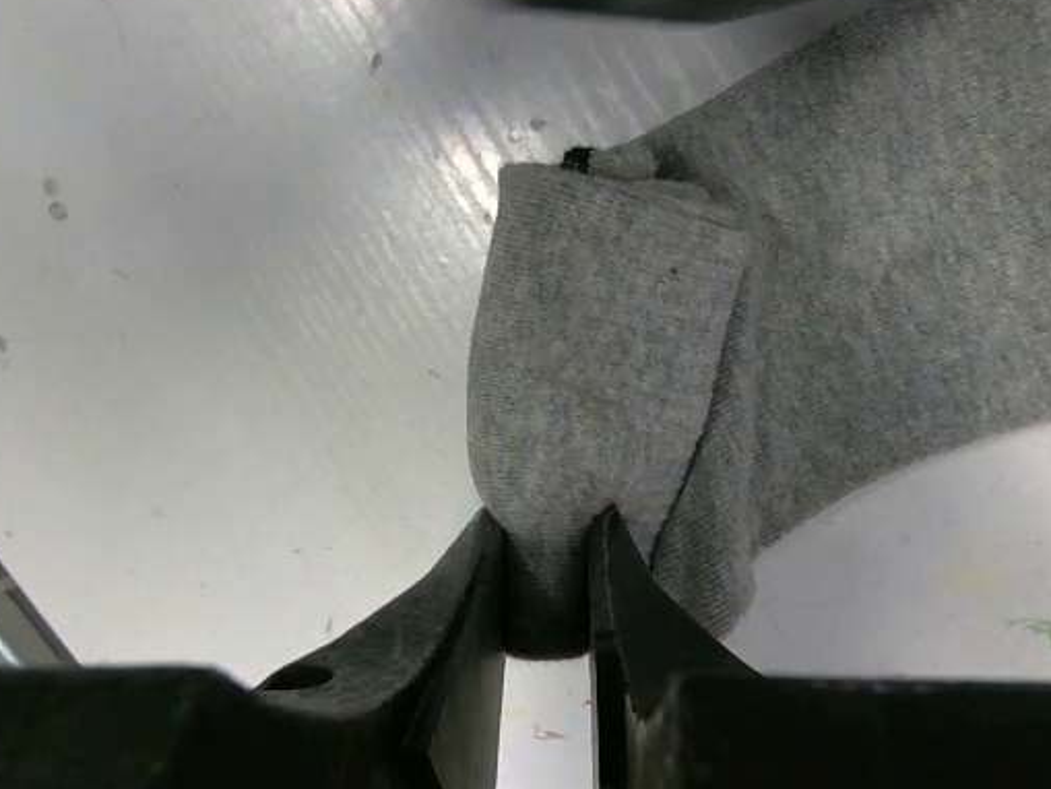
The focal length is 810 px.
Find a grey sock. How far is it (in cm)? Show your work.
Pixel: (938, 234)
Endpoints: (758, 73), (944, 449)
Span in the image = √((944 − 758)² + (449 − 73)²) = 419 px
Real span ≈ 7.5 cm
Distance = focal length × real span / span in the image = 810 × 7.5 / 419 = 14.5 cm
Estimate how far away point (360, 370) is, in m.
0.173
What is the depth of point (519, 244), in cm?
13.0
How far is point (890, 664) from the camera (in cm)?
16.4
